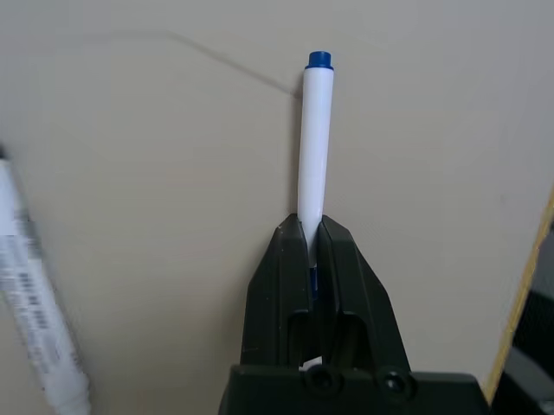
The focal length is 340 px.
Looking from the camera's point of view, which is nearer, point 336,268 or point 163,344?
point 336,268

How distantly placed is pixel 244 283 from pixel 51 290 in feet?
0.252

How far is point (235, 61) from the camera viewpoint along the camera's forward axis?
0.130m

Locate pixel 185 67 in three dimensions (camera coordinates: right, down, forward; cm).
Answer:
(-3.5, -5.4, 12.9)

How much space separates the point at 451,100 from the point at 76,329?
0.182m

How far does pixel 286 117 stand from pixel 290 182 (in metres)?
0.026

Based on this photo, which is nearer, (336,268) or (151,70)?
(336,268)

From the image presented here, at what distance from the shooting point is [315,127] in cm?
12.0

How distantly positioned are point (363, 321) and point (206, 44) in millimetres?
112

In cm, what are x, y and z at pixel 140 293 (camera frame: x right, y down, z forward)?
(-5.7, 3.5, 14.3)

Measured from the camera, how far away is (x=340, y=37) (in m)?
0.131

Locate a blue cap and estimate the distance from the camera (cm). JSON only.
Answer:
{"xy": [319, 60], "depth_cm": 10.9}

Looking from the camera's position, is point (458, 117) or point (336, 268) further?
point (458, 117)

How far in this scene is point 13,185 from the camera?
5.03 inches

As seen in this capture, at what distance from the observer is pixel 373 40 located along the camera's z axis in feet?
0.434

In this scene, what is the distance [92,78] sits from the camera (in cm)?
12.7

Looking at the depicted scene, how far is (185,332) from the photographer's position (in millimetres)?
147

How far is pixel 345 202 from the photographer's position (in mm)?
143
